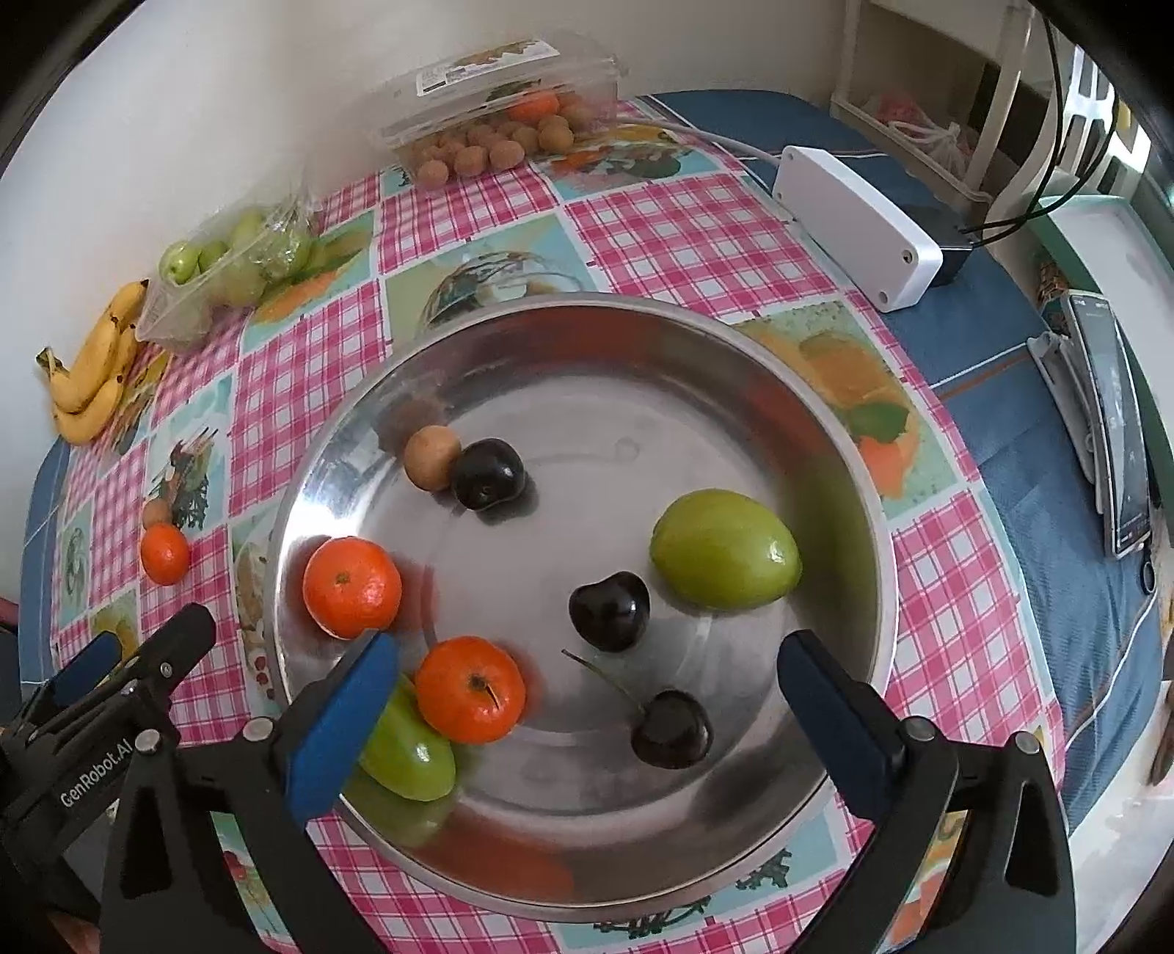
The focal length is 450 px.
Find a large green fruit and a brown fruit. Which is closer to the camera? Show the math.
Large green fruit: at (725, 549), depth ~ 13.2 cm
Brown fruit: at (431, 457), depth ~ 16.9 cm
Compare the depths: 13.2 < 16.9
Closer to the camera: large green fruit
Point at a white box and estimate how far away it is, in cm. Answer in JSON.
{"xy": [855, 224], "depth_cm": 17.7}
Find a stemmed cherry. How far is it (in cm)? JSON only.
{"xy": [672, 729], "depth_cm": 12.9}
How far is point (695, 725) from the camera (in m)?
0.128
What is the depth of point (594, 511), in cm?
17.7
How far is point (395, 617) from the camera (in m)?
0.171
